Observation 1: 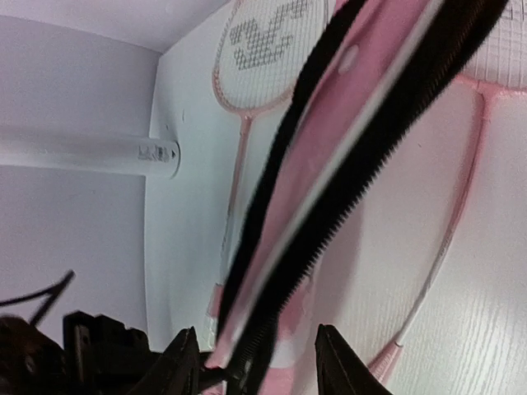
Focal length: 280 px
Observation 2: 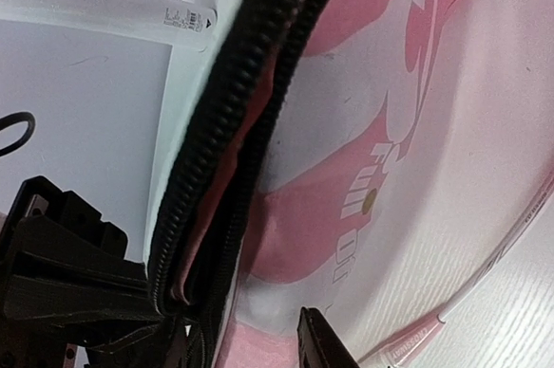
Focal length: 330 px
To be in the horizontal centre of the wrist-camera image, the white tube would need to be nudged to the right.
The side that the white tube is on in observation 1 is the left.
